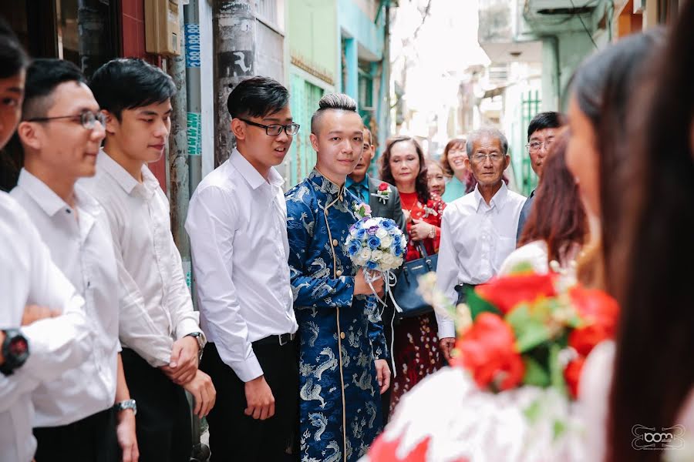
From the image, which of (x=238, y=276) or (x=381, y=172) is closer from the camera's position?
(x=238, y=276)

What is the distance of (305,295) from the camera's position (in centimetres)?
401

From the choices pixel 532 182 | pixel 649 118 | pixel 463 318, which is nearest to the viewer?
pixel 649 118

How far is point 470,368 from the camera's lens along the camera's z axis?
1408mm

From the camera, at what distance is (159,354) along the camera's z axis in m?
3.08

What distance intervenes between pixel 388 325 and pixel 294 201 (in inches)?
58.9

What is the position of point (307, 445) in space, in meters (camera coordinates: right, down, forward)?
(-0.21, 1.15, 4.02)

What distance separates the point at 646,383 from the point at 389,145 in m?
5.22

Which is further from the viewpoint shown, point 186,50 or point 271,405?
point 186,50

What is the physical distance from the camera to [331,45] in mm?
12258

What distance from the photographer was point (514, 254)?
100 inches

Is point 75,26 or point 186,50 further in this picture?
point 186,50

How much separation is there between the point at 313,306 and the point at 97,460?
1.63 metres

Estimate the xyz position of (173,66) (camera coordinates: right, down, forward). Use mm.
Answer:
(-1170, -1108, 5035)

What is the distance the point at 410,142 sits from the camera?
6.22 meters

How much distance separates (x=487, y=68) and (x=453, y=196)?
25980 millimetres

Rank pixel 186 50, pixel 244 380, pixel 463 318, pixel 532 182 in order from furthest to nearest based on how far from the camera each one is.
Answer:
1. pixel 532 182
2. pixel 186 50
3. pixel 244 380
4. pixel 463 318

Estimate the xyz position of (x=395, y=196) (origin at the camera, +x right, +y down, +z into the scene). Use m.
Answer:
(0.36, -0.25, 5.47)

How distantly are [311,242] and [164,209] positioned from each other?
101cm

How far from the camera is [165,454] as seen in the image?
315 cm

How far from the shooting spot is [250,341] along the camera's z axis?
12.3 feet

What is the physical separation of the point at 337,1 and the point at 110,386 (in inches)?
414

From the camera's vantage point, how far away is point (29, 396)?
224 cm
